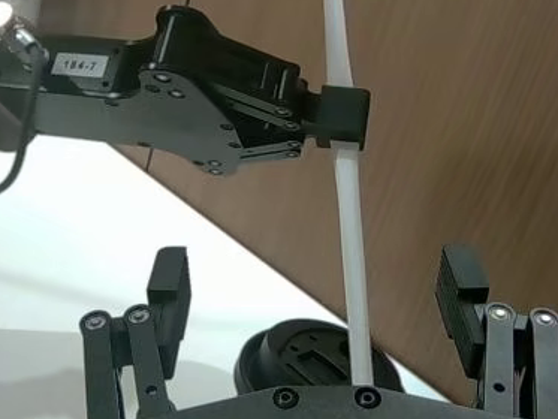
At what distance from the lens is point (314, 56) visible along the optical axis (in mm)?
577

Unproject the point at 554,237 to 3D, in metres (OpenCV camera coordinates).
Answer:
(0.200, 0.020, 0.427)

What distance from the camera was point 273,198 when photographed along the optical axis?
624mm

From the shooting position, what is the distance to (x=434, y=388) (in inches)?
19.72

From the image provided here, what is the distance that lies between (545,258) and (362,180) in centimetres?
17.2

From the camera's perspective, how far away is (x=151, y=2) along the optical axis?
31.32 inches

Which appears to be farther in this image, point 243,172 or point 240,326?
point 243,172

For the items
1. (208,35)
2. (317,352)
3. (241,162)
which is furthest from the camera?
(317,352)

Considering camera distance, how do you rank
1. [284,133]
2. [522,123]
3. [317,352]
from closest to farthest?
1. [284,133]
2. [317,352]
3. [522,123]

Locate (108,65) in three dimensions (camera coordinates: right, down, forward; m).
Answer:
(-0.066, -0.056, 0.226)

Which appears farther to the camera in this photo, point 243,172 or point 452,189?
point 243,172

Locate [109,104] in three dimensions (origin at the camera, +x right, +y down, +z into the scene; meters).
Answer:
(-0.068, -0.043, 0.235)

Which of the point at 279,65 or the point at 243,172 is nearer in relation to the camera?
the point at 279,65

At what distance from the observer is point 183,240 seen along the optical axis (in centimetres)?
64.2

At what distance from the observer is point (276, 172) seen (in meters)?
0.620

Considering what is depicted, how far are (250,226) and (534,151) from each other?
1.043ft

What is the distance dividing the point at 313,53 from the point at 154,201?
274mm

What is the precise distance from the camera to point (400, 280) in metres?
0.518

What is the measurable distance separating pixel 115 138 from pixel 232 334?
0.910ft

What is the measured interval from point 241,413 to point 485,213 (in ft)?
1.254

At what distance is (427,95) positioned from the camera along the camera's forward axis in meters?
0.491

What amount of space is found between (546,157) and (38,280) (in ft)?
1.363

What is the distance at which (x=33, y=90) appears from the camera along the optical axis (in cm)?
23.6
